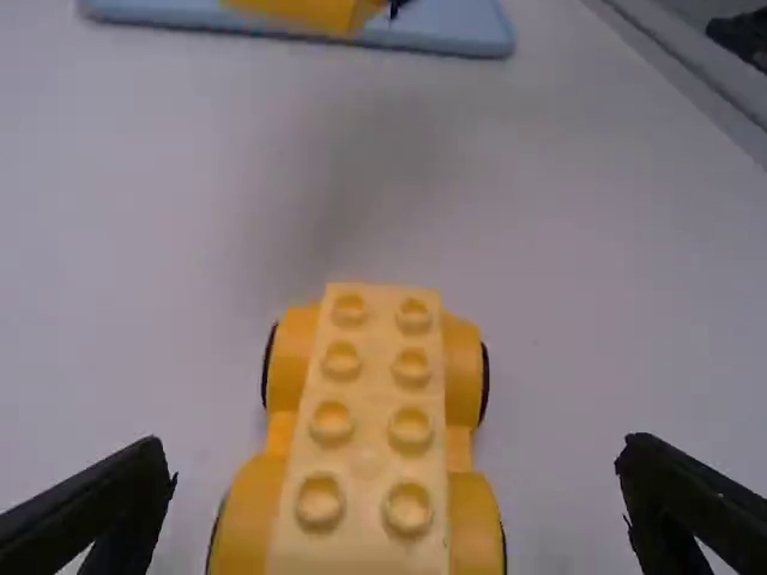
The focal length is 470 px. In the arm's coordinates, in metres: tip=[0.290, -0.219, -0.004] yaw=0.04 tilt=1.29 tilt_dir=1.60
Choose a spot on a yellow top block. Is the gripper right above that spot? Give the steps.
Yellow top block: pixel (363, 497)
Where the gripper would land: (396, 461)
Error right in the image ≈ -0.006 m
Error up in the image ≈ -0.009 m
Image right, in the arm's axes = (cos(yaw), sin(yaw)) = (cos(0.04), sin(0.04)) = (0.999, 0.040)
Image up, in the arm's axes = (-sin(yaw), cos(yaw)) = (-0.040, 0.999)
Move = error right · image right + error up · image up = -0.006 · (0.999, 0.040) + (-0.009) · (-0.040, 0.999) = (-0.006, -0.009) m
Goal = tip + move = (0.290, -0.219) + (-0.006, -0.009) = (0.284, -0.228) m
Distance to move = √((-0.006)² + (-0.009)²) = 0.011 m
Lined up (within 0.02 m)? 0.011 < 0.02, so yes
